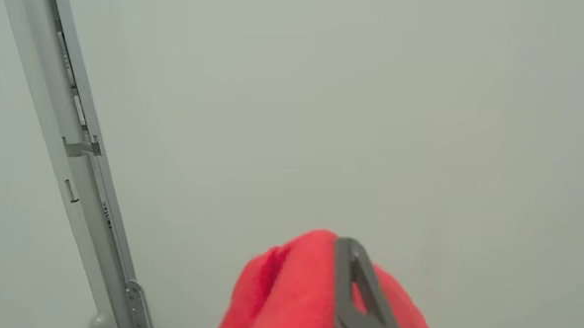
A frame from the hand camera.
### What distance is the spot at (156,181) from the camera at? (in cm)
Roughly 79.3 cm.

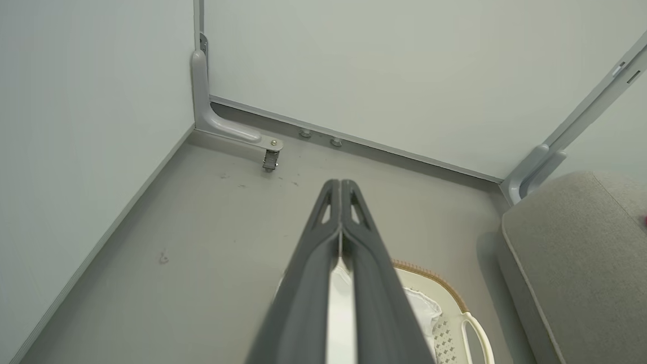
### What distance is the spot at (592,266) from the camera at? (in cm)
Roughly 43.3 cm.

